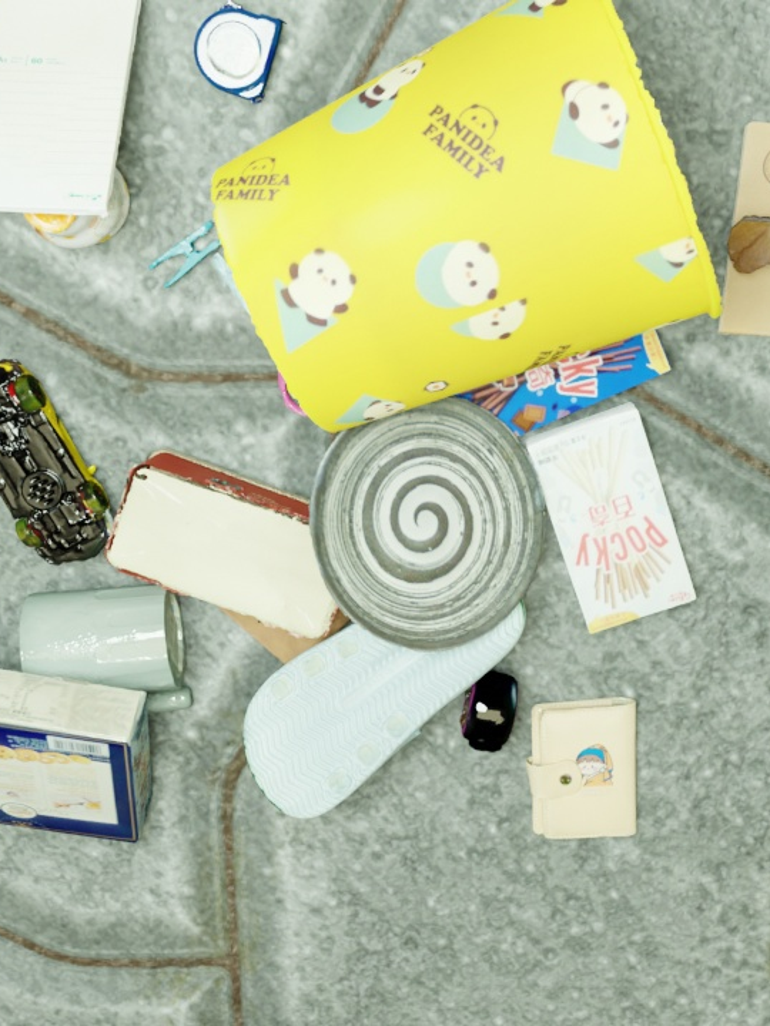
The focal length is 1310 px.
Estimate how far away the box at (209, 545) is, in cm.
92.6
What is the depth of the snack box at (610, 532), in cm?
96.7
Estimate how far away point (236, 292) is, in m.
0.919
